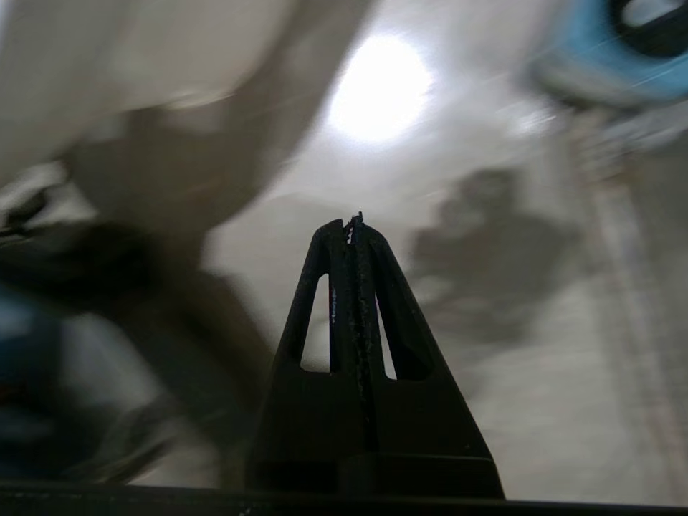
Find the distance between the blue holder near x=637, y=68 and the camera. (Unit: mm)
327 millimeters

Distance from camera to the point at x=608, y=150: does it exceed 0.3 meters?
yep

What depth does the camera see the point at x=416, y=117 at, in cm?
51.5 centimeters

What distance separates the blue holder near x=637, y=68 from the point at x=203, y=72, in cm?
43.3 centimeters

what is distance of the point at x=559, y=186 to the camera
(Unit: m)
0.515 meters

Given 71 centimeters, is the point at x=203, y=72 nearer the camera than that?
yep

